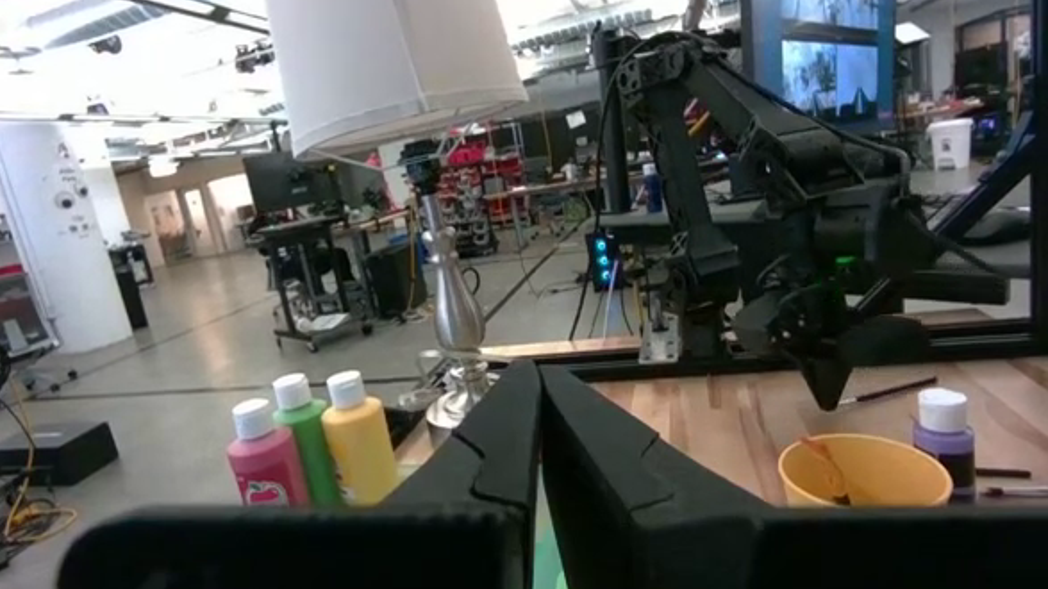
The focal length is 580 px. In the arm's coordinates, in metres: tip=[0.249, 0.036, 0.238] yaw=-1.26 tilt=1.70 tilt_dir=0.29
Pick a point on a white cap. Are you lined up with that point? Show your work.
White cap: at (939, 402)
Going straight down, the gripper lands: below the image
Error right in the image ≈ 0.220 m
Error up in the image ≈ 0.196 m
Image right, in the arm's axes = (cos(yaw), sin(yaw)) = (cos(-1.26), sin(-1.26)) = (0.306, -0.952)
Image up, in the arm's axes = (-sin(yaw), cos(yaw)) = (0.952, 0.306)
Move = error right · image right + error up · image up = 0.220 · (0.306, -0.952) + 0.196 · (0.952, 0.306) = (0.254, -0.149) m
Target = tip + move = (0.249, 0.036) + (0.254, -0.149) = (0.503, -0.113) m
Length of the move = √(0.254² + (-0.149)²) = 0.294 m
Lined up (within 0.02 m)? 0.294 ≥ 0.02, so no
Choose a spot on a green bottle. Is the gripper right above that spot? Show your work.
Green bottle: at (302, 407)
Going straight down, the gripper lands: below the image
Error right in the image ≈ -0.182 m
Error up in the image ≈ 0.320 m
Image right, in the arm's axes = (cos(yaw), sin(yaw)) = (cos(-1.26), sin(-1.26)) = (0.306, -0.952)
Image up, in the arm's axes = (-sin(yaw), cos(yaw)) = (0.952, 0.306)
Move = error right · image right + error up · image up = -0.182 · (0.306, -0.952) + 0.320 · (0.952, 0.306) = (0.249, 0.271) m
Target = tip + move = (0.249, 0.036) + (0.249, 0.271) = (0.498, 0.307) m
Length of the move = √(0.249² + 0.271²) = 0.368 m
Lined up (within 0.02 m)? 0.368 ≥ 0.02, so no
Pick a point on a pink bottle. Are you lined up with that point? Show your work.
Pink bottle: at (261, 450)
Going straight down, the gripper lands: below the image
Error right in the image ≈ -0.203 m
Error up in the image ≈ 0.280 m
Image right, in the arm's axes = (cos(yaw), sin(yaw)) = (cos(-1.26), sin(-1.26)) = (0.306, -0.952)
Image up, in the arm's axes = (-sin(yaw), cos(yaw)) = (0.952, 0.306)
Move = error right · image right + error up · image up = -0.203 · (0.306, -0.952) + 0.280 · (0.952, 0.306) = (0.204, 0.279) m
Target = tip + move = (0.249, 0.036) + (0.204, 0.279) = (0.453, 0.315) m
Length of the move = √(0.204² + 0.279²) = 0.346 m
Lined up (within 0.02 m)? 0.346 ≥ 0.02, so no
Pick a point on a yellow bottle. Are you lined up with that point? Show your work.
Yellow bottle: at (354, 420)
Going straight down, the gripper lands: below the image
Error right in the image ≈ -0.142 m
Error up in the image ≈ 0.316 m
Image right, in the arm's axes = (cos(yaw), sin(yaw)) = (cos(-1.26), sin(-1.26)) = (0.306, -0.952)
Image up, in the arm's axes = (-sin(yaw), cos(yaw)) = (0.952, 0.306)
Move = error right · image right + error up · image up = -0.142 · (0.306, -0.952) + 0.316 · (0.952, 0.306) = (0.257, 0.232) m
Target = tip + move = (0.249, 0.036) + (0.257, 0.232) = (0.506, 0.268) m
Length of the move = √(0.257² + 0.232²) = 0.346 m
Lined up (within 0.02 m)? 0.346 ≥ 0.02, so no
